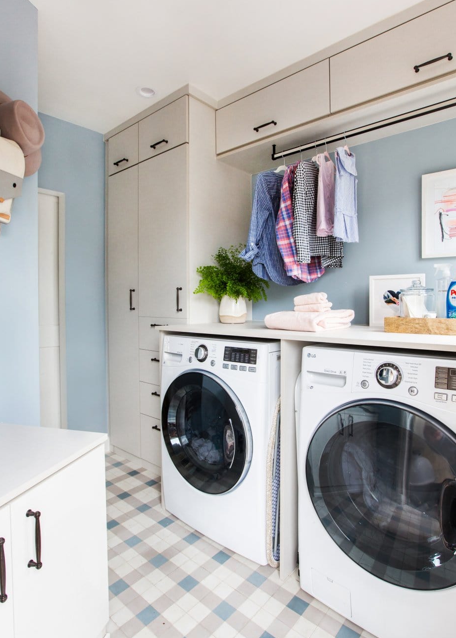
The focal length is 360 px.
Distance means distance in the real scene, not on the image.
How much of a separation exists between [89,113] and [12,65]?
3.40 feet

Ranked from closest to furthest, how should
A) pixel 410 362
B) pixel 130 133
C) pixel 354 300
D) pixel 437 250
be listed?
1. pixel 410 362
2. pixel 437 250
3. pixel 354 300
4. pixel 130 133

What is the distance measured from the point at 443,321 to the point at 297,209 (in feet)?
3.05

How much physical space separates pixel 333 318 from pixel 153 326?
47.0 inches

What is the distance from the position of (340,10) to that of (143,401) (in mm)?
2401

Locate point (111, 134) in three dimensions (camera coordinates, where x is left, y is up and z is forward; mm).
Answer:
(869, 1373, 2660)

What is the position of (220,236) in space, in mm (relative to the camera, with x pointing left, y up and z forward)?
(47, 547, 2341)

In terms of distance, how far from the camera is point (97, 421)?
9.03 ft

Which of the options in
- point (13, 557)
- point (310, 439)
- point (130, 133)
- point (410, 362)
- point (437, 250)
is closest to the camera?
point (13, 557)

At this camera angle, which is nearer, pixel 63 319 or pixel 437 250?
pixel 437 250

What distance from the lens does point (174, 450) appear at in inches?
72.7

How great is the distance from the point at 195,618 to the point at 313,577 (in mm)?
464

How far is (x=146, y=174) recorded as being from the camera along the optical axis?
93.8 inches

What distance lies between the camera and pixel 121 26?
1.65 meters

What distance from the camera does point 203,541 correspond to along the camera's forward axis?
1.78 m

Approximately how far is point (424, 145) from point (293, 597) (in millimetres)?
2164

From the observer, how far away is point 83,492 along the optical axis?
1.07 m

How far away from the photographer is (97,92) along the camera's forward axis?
7.12 feet

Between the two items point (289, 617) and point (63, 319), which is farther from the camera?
point (63, 319)

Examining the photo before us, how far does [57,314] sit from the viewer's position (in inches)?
102

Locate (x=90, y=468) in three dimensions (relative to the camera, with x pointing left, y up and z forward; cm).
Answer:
(41, -45, 109)

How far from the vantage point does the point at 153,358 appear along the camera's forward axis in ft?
7.89

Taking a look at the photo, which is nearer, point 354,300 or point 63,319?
point 354,300
